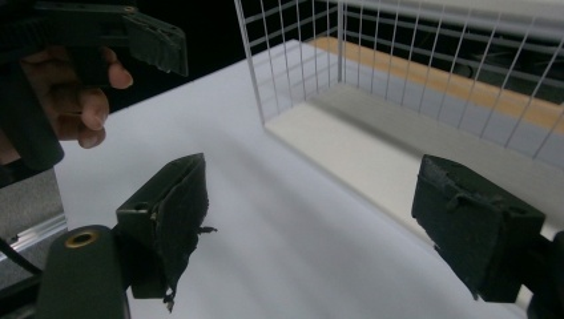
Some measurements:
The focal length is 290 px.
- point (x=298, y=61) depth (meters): 0.548
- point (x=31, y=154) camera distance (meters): 0.198
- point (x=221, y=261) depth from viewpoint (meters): 0.268
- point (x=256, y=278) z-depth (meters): 0.252
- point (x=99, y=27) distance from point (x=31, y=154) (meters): 0.108
